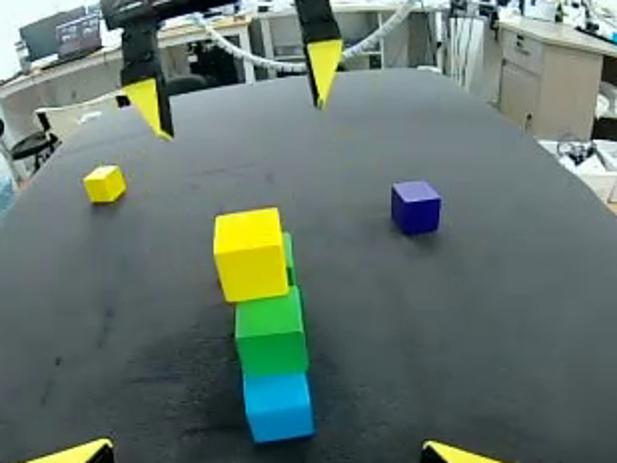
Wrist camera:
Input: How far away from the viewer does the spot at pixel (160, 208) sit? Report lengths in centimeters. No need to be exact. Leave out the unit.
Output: 39
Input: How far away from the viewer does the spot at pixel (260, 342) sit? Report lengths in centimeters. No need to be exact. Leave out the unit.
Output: 18
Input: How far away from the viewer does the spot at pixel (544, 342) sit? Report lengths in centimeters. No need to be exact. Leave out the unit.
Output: 23
